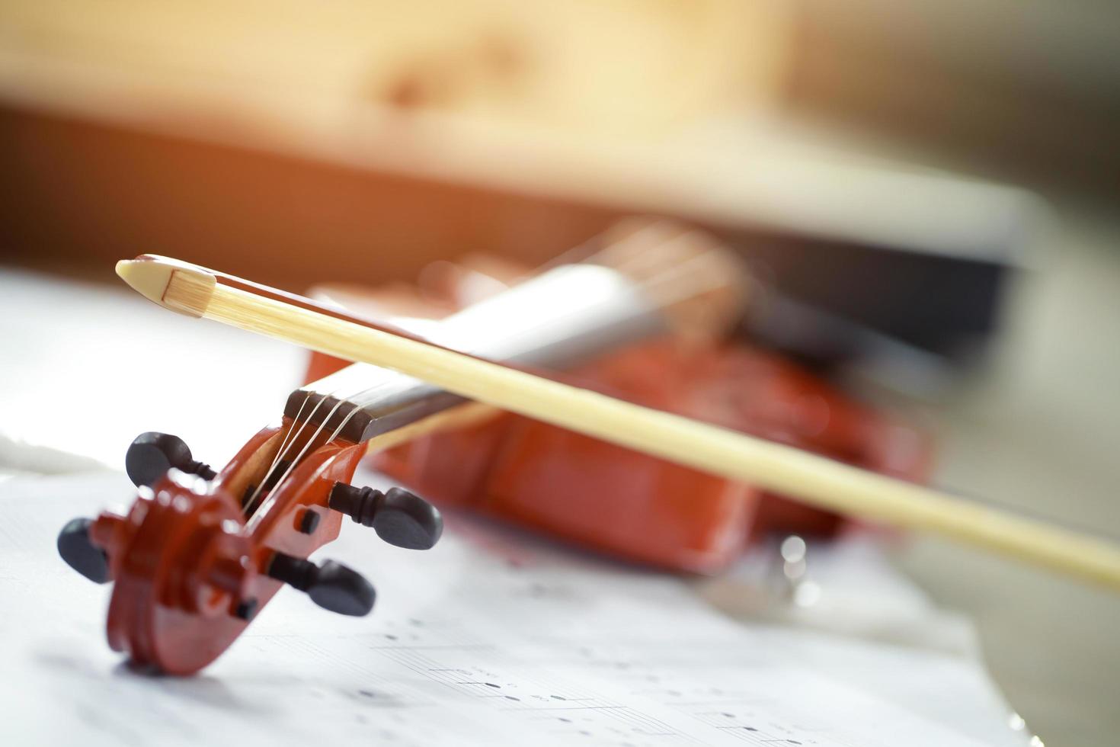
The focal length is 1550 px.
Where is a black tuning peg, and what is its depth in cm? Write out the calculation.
Location: (390, 514)
Edges: (331, 492), (441, 533)
Span in the image = sqrt((441 - 331)^2 + (533 - 492)^2) = 117 px
True span: about 1.7 cm
Depth = focal length * true span / span in the image = 1550 * 1.7 / 117 = 22.5 cm
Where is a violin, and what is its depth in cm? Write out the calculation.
Location: (475, 453)
Edges: (65, 560), (817, 379)
Span in the image = sqrt((817 - 65)^2 + (560 - 379)^2) = 773 px
True span: about 15.2 cm
Depth = focal length * true span / span in the image = 1550 * 15.2 / 773 = 30.5 cm
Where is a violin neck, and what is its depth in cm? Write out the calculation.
Location: (490, 331)
Edges: (295, 419), (641, 291)
Span in the image = sqrt((641 - 295)^2 + (419 - 291)^2) = 369 px
True span: about 7.7 cm
Depth = focal length * true span / span in the image = 1550 * 7.7 / 369 = 32.3 cm
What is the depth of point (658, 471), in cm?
30.7
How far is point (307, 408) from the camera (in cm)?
23.0
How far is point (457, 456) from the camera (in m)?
0.30
